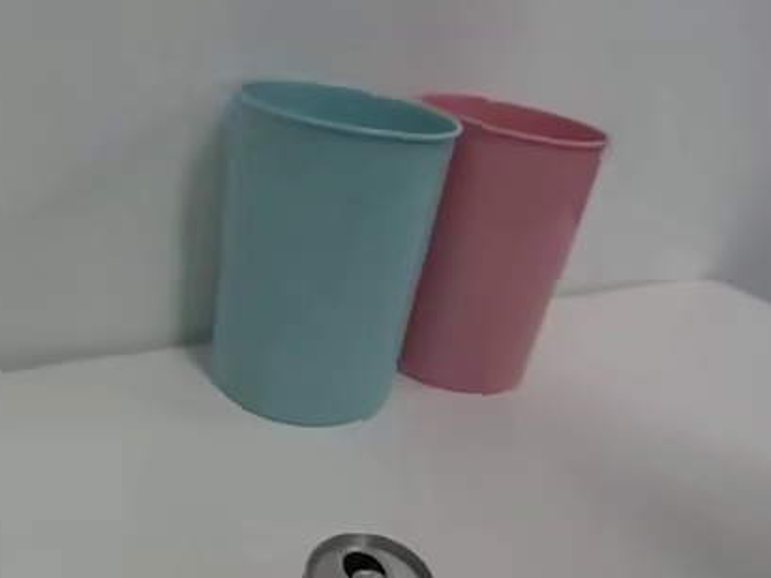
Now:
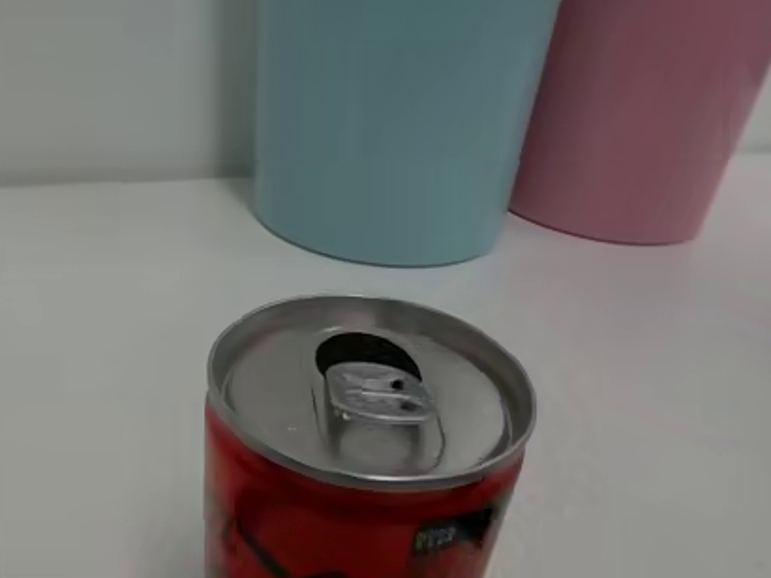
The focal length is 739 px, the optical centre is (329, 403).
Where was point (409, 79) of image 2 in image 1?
[333, 312]
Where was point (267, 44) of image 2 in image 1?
[233, 280]
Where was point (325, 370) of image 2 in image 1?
[350, 574]
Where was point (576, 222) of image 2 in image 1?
[442, 378]
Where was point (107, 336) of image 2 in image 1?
[142, 497]
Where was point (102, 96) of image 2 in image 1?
[99, 298]
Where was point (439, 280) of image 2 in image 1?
[353, 434]
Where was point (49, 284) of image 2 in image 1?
[86, 455]
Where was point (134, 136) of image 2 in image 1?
[120, 322]
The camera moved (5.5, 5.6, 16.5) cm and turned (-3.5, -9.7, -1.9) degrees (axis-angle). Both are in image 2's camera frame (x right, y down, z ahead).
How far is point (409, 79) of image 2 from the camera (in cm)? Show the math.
Same point in image 1: (333, 312)
Lens distortion: small
With the camera's turn undone = (333, 312) rotated by (3.5, 9.7, 1.9) degrees = (464, 266)
Disparity in y = 266 - 79 = 187 px
Pixels from centre = 266 - 403 = -137 px
Depth = (focal length * move down - pixels from centre * move ahead) / disparity = (739 * 5.6 - (-137) * 16.5) / 187 = (4138.4 - (-2260.5)) / 187 = 6398.9 / 187 = 34.2 cm
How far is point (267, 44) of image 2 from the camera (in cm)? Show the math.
Same point in image 1: (233, 280)
Lens distortion: small
With the camera's turn undone = (233, 280) rotated by (3.5, 9.7, 1.9) degrees = (363, 233)
Disparity in y = 233 - 44 = 189 px
Pixels from centre = 233 - 403 = -170 px
Depth = (focal length * move down - pixels from centre * move ahead) / disparity = (739 * 5.6 - (-170) * 16.5) / 189 = (4138.4 - (-2805)) / 189 = 6943.4 / 189 = 36.7 cm
